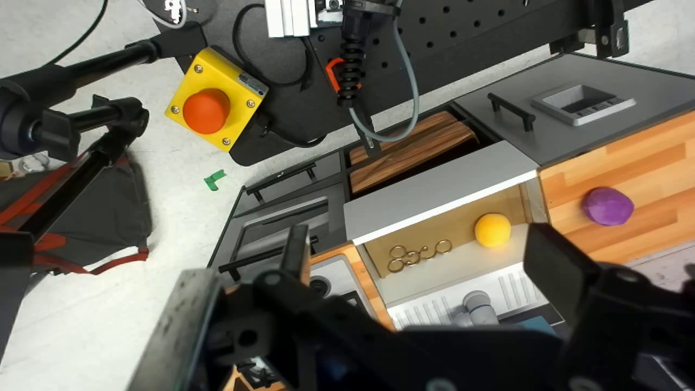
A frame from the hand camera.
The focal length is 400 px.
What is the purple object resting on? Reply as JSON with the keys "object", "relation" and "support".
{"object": "purple object", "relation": "on", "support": "wooden countertop"}
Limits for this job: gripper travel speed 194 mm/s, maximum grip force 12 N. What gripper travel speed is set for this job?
The gripper travel speed is set to 194 mm/s.
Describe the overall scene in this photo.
The photo looks down on a small kitchen set with grey fronts, black handles and wooden worktops, and one of its drawers is open. Dark robot parts and gripper jaws fill much of the lower edge, and a yellow box with a big round button sits on a dark perforated surface near the top. The floor is pale, and a dark bag with red trim lies on the left.
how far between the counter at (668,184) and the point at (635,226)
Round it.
8 cm
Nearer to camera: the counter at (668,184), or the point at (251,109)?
The point at (251,109)
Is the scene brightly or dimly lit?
The scene is brightly lit, with the pale floor looking almost white.
